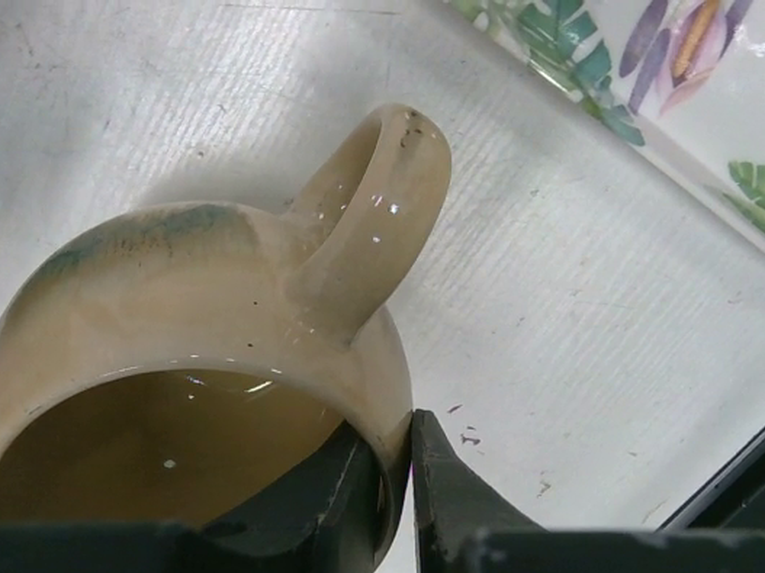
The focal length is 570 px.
For the next grasp on the beige mug, shift left or shift right? Looks like left.
